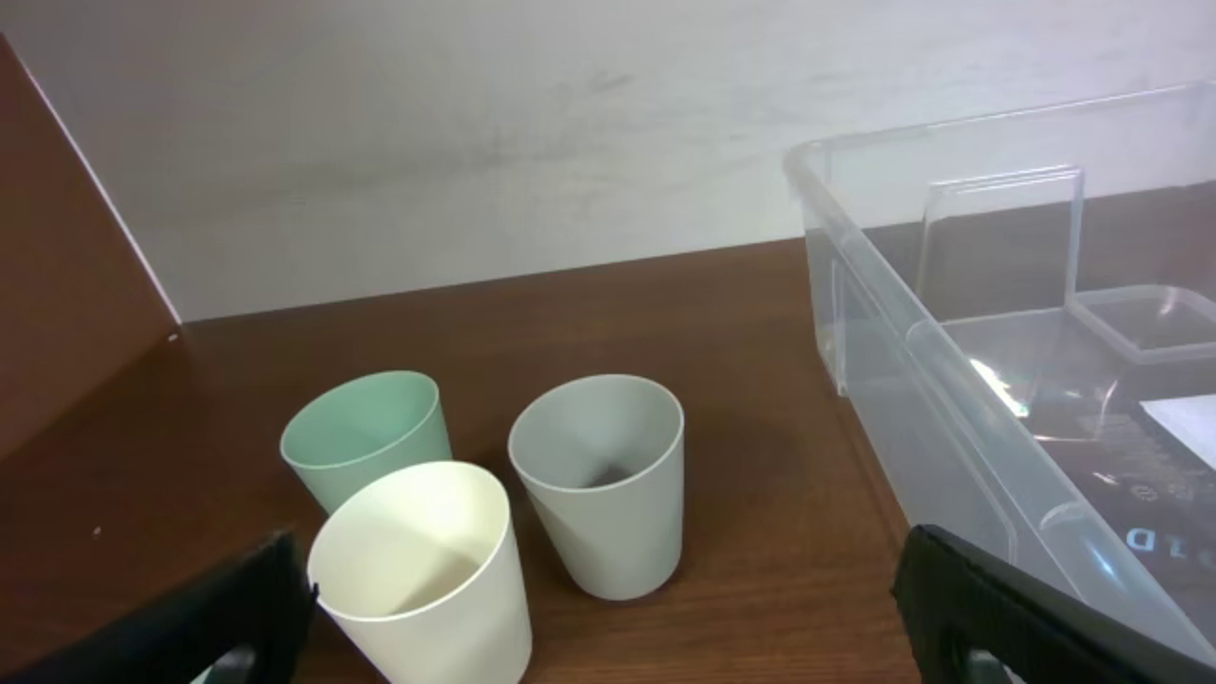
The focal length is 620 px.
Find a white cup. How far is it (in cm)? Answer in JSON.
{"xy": [597, 434], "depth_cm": 31.0}
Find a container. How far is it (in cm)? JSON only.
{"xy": [1011, 228], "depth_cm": 39.4}
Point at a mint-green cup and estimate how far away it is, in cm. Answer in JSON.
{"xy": [369, 430], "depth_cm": 34.5}
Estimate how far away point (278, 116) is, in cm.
59.0
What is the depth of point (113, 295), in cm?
62.8
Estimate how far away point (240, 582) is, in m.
0.078
